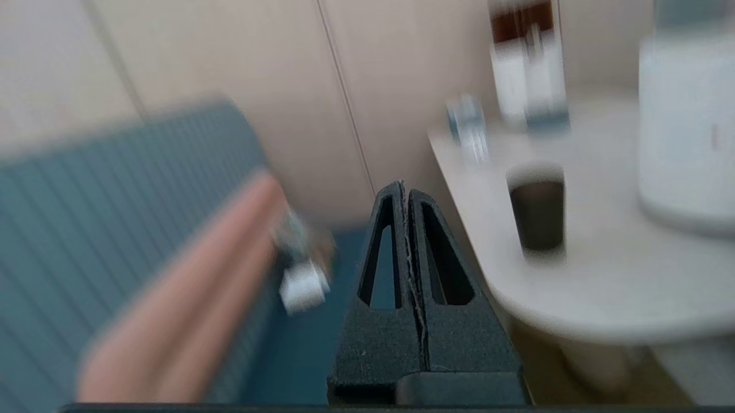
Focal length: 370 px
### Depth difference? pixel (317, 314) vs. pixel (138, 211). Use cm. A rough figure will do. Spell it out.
Twenty-five centimetres

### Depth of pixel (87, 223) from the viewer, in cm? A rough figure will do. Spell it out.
Seventy centimetres

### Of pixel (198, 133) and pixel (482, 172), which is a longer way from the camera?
Pixel (198, 133)

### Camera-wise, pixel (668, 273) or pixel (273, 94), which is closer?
Pixel (668, 273)

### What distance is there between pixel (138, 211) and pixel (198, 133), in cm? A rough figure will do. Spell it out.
Thirty-six centimetres

